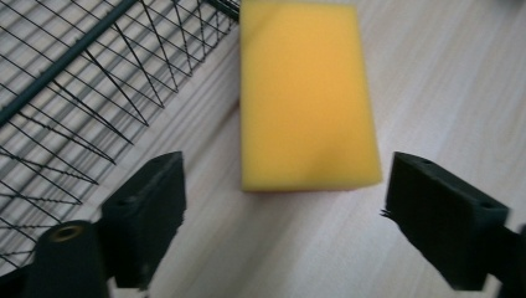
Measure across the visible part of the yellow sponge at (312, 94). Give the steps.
Real size ≈ 6.7 cm
Edges: (240, 95), (367, 94)
Size in pixels = sqrt((367 - 240)^2 + (95 - 94)^2) = 127 px
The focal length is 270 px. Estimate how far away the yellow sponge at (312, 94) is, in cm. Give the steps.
Depth = focal length * real size / size in pixels = 270 * 6.7 / 127 = 14.2 cm
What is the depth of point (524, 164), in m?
0.179
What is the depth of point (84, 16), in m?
0.169
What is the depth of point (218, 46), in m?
0.175
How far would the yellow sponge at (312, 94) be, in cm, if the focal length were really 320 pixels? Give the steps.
Depth = focal length * real size / size in pixels = 320 * 6.7 / 127 = 16.9 cm
